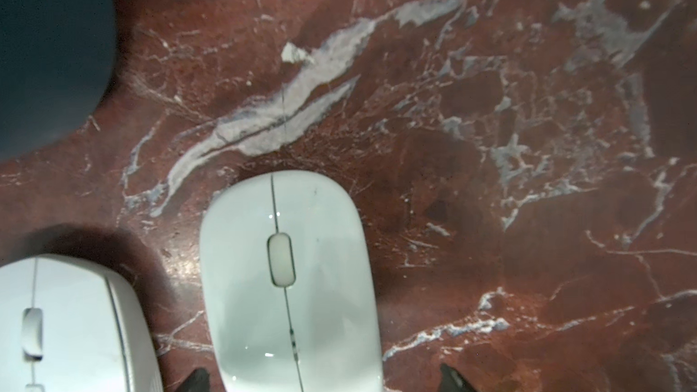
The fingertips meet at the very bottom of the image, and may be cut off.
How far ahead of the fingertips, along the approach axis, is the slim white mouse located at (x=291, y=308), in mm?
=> 14 millimeters.
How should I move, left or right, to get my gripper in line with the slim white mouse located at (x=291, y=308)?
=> Left.
